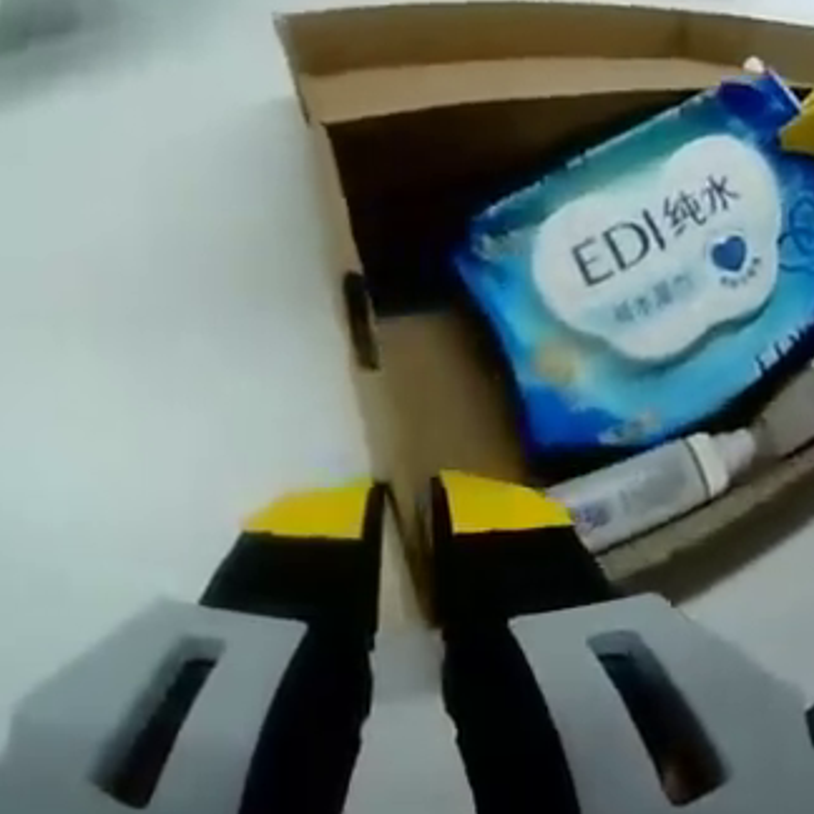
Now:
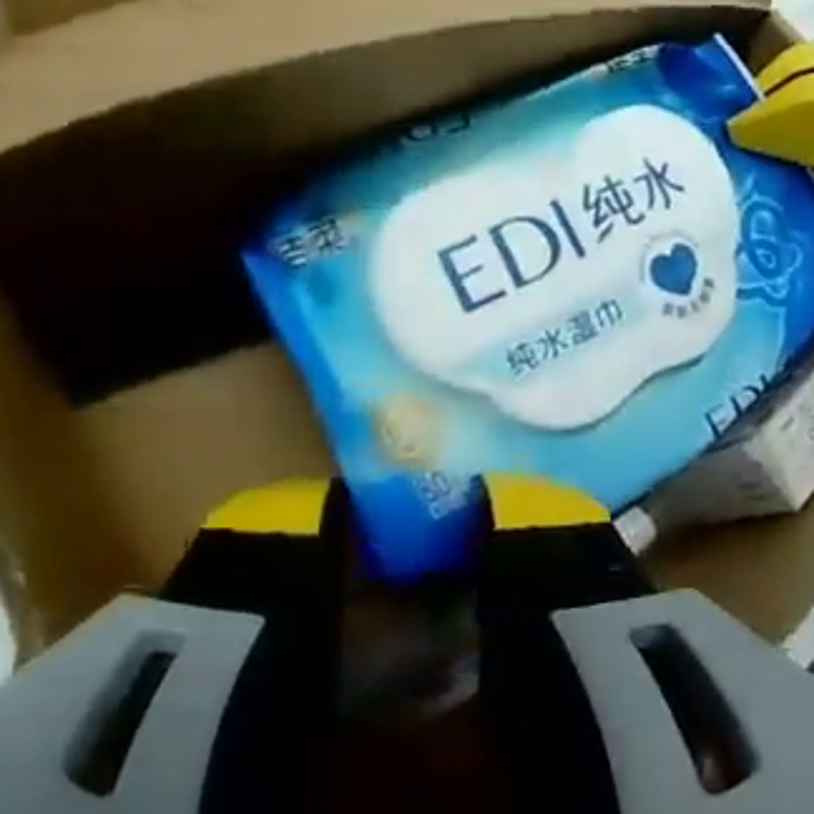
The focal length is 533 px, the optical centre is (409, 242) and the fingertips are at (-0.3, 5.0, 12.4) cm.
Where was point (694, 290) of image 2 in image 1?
[744, 267]
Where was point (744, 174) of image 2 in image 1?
[791, 178]
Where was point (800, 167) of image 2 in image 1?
out of view
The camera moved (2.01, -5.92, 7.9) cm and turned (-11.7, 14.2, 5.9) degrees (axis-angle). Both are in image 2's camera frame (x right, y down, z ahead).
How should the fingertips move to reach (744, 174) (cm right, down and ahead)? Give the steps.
In image 1: (791, 178)
Lens distortion: too large to triangulate
Estimated depth ≈ 14.4 cm
Right of the camera ≈ 10.7 cm
Down from the camera ≈ -2.2 cm
From the fingertips = (right, down, depth) - fingertips = (10.7, -2.2, 14.4) - (-0.3, 5.0, 12.4) = (11.0, -7.2, 2.0) cm
Is that point where the fingertips would close? no
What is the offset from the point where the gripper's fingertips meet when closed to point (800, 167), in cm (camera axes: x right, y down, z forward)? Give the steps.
In image 1: out of view, so can't triangulate
Estimated depth ≈ 14.6 cm
Right of the camera ≈ 13.5 cm
Down from the camera ≈ -2.6 cm
From the fingertips = (right, down, depth) - fingertips = (13.5, -2.6, 14.6) - (-0.3, 5.0, 12.4) = (13.8, -7.6, 2.2) cm
Is that point where the fingertips would close? no
